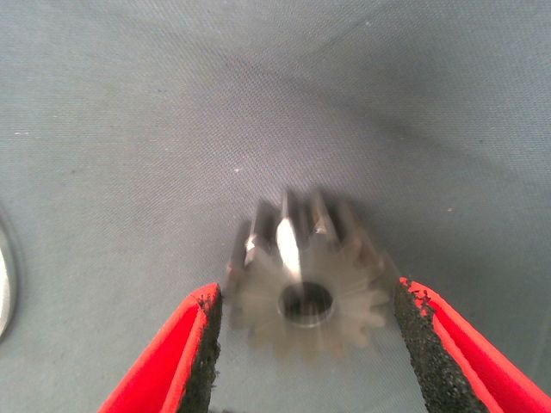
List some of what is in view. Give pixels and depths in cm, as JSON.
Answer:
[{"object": "larger gear", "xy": [306, 280], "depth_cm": 8.7}]

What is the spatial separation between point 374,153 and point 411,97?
0.021m

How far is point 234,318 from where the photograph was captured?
0.296 feet

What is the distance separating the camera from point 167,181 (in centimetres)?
11.8

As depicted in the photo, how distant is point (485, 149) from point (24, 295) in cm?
18.5

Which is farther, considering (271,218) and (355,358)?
(355,358)

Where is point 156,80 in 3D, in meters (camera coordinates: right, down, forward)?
(-0.040, -0.039, 0.105)

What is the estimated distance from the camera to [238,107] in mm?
108

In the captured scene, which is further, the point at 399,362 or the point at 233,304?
the point at 399,362

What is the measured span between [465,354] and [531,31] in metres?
0.099

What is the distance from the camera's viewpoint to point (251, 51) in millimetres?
102

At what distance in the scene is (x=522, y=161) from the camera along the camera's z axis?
115 millimetres

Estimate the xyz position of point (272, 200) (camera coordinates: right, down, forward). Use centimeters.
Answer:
(-0.3, -0.1, 11.9)

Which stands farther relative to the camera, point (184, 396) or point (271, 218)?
point (271, 218)

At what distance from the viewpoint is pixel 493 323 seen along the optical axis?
137 millimetres

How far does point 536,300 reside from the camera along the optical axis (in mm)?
133

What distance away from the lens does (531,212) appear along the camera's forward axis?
12.1 centimetres
